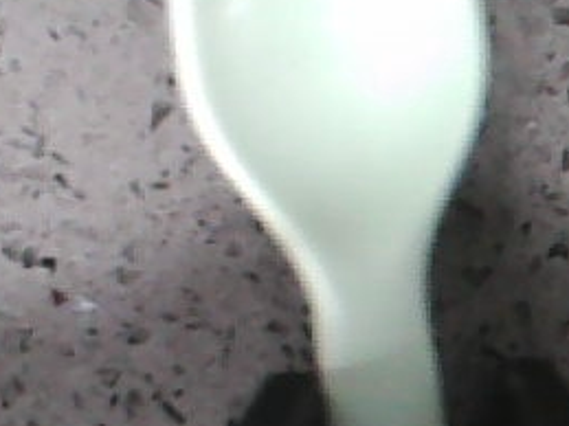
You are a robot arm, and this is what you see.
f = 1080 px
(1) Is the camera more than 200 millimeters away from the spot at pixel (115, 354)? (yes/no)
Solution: No.
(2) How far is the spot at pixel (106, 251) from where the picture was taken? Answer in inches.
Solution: About 5.3 inches.
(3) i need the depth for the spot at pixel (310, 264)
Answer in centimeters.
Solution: About 11.8 centimeters.
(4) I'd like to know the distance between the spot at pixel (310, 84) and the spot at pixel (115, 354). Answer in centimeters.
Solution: About 4.3 centimeters.
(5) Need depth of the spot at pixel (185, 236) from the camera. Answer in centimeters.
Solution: About 13.4 centimeters.
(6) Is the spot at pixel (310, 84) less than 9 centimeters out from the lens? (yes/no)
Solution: No.
